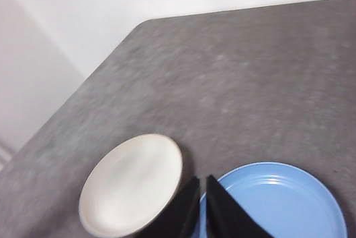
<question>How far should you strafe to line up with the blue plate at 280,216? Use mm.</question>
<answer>Estimate: 104 millimetres right.</answer>
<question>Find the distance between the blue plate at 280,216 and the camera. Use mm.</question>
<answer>It's about 402 millimetres away.</answer>
